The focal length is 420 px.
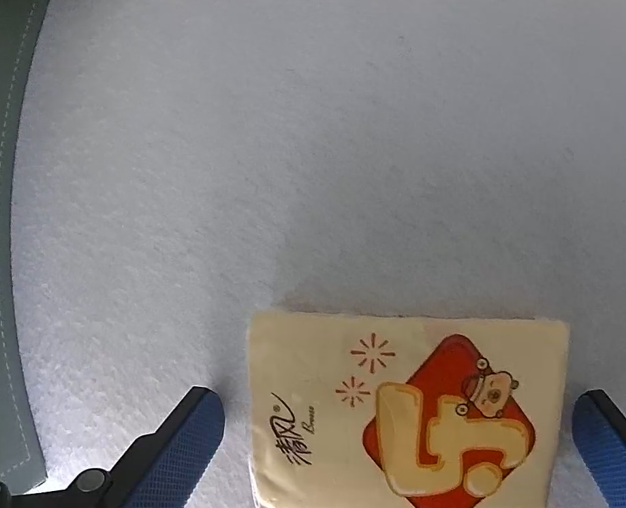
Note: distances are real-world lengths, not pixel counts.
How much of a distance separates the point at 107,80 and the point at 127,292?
0.062m

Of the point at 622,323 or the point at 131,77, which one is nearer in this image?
the point at 622,323

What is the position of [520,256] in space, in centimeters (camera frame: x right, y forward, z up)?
(4.7, 8.7, 0.0)

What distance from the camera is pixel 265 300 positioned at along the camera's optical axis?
0.099 metres

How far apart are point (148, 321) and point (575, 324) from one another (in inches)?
4.26

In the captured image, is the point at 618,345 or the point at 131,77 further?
the point at 131,77

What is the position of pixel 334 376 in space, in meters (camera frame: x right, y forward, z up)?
(0.004, 0.079, -0.024)

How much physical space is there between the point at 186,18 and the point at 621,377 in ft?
0.501

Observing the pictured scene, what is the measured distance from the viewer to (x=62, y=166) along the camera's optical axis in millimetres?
112

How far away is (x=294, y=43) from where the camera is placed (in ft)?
0.318

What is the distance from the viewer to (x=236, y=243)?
0.100 meters

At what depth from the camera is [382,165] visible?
9.3 centimetres

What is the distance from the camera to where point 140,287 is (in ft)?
0.348

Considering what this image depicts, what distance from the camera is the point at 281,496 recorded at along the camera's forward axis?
79mm

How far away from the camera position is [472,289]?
90mm

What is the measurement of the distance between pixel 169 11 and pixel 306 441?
0.119 metres

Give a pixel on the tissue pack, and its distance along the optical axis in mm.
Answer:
(407,419), 75 mm
